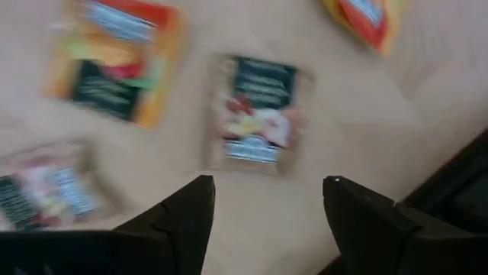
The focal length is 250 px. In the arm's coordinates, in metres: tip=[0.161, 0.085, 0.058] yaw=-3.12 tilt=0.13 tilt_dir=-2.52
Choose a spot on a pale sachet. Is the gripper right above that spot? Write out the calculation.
Pale sachet: pixel (259, 114)
Where the gripper would land: (251, 136)
Gap right in the picture ≈ 0.005 m
Gap up in the picture ≈ 0.015 m
Picture right, in the arm's axes = (cos(yaw), sin(yaw)) = (cos(-3.12), sin(-3.12)) = (-1.000, -0.022)
Picture up, in the arm's axes = (-sin(yaw), cos(yaw)) = (0.022, -1.000)
Move = gap right × picture right + gap up × picture up = 0.005 × (-1.000, -0.022) + 0.015 × (0.022, -1.000) = (-0.005, -0.015) m
Target = tip + move = (0.161, 0.085) + (-0.005, -0.015) = (0.156, 0.070) m
Length of the move = √((-0.005)² + (-0.015)²) = 0.016 m
Lined up (within 0.02 m)? 0.016 < 0.02, so yes
